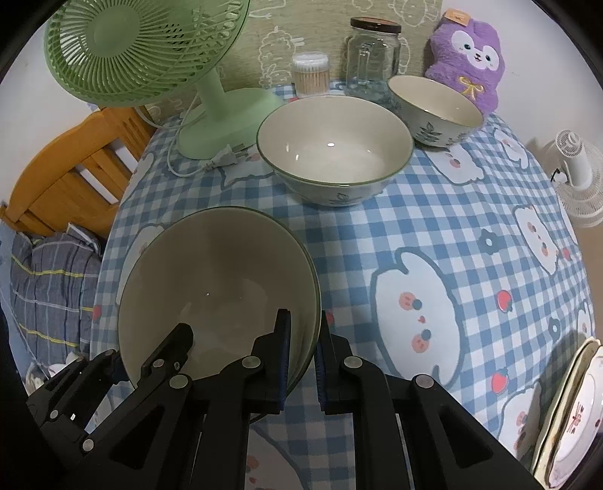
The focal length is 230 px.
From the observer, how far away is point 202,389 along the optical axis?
0.215 feet

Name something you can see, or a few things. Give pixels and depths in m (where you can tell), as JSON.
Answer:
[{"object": "cotton-swab tub", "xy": [310, 71], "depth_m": 0.249}, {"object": "purple plush toy", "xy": [467, 49]}, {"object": "glass jar", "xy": [372, 52]}, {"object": "smaller leaf-patterned bowl", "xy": [437, 109], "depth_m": 0.224}, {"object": "green desk fan", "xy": [150, 56]}]

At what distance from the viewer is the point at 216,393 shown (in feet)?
0.20

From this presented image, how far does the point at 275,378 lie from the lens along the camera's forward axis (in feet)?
0.23

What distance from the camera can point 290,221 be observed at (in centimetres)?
21.2

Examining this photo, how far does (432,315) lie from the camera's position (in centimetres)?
16.4

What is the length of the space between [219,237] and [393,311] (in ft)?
0.46

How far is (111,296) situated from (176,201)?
0.13m

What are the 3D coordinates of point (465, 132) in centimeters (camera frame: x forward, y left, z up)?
(17.3, -17.7, 13.5)

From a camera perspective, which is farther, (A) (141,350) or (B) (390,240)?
(B) (390,240)

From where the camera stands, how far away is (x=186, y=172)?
257mm

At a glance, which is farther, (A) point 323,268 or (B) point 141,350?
(A) point 323,268

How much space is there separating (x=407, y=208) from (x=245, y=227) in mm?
158

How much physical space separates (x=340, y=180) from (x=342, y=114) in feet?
0.23

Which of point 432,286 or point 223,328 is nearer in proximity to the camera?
point 223,328

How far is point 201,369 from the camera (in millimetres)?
133

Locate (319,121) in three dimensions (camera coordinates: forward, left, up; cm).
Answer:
(19.5, -1.8, 13.2)

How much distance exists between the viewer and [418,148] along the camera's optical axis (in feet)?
0.79
